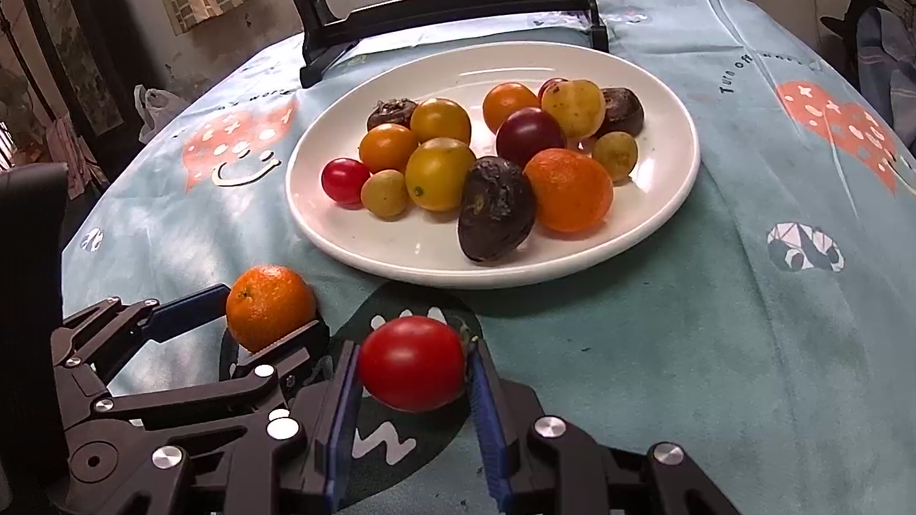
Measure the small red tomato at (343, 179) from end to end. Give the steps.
Actual span ~ 2.7 cm
Opposite edges: (336, 202), (351, 159)
Span in pixels = sqrt((351 - 336)**2 + (202 - 159)**2) = 46 px
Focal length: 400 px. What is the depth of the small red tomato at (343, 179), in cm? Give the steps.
Depth = focal length * actual span / span in pixels = 400 * 2.7 / 46 = 23.5 cm
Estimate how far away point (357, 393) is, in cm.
10.6
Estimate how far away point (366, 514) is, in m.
0.13
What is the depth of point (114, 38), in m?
1.04
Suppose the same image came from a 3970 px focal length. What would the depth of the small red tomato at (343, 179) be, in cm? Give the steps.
Depth = focal length * actual span / span in pixels = 3970 * 2.7 / 46 = 233.0 cm
